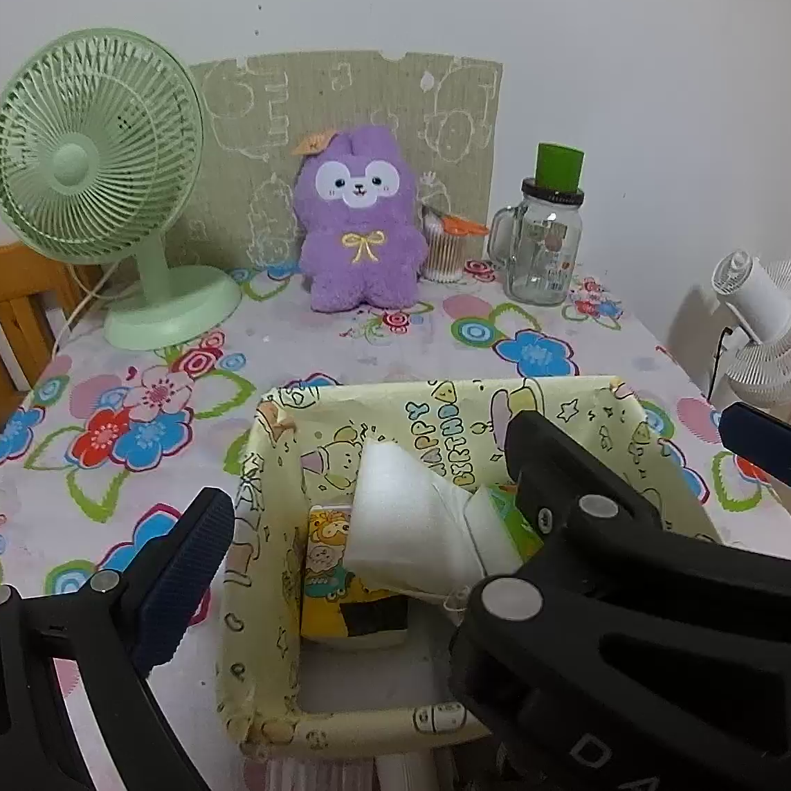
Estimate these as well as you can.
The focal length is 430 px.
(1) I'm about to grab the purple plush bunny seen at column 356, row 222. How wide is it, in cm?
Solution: Approx. 12.6 cm.
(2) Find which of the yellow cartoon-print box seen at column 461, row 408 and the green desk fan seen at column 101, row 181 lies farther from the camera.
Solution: The green desk fan.
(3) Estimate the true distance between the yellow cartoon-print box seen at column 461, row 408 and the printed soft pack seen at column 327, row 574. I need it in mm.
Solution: Approx. 107 mm.
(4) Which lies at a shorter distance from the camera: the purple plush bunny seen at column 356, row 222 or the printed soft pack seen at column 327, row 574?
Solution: The printed soft pack.
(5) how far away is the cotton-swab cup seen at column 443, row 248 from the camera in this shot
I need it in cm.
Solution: Approx. 48.7 cm.
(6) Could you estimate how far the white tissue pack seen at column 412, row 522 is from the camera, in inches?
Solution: Approx. 7.2 in.
